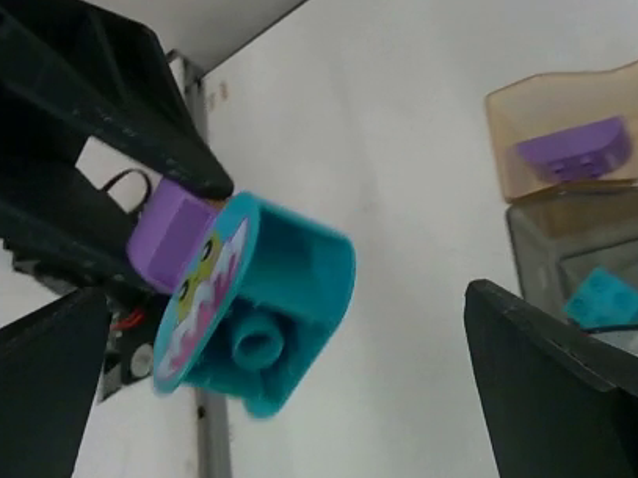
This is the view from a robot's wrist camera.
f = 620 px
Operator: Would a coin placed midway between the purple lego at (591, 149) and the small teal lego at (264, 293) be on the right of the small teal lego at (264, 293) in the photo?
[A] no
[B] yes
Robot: B
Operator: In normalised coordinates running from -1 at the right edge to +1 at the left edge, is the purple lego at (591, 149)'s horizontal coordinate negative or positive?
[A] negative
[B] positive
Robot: A
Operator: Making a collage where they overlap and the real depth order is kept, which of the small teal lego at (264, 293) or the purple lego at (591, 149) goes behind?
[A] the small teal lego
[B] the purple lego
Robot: B
